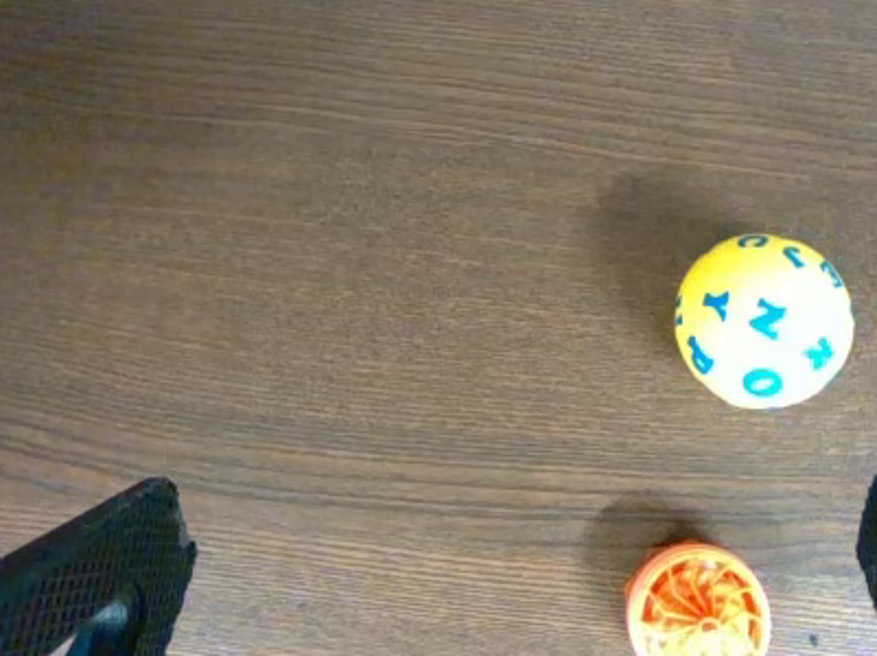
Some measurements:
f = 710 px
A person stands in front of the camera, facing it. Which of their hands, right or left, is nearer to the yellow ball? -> left
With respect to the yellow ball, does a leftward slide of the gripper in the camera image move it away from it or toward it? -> away from it
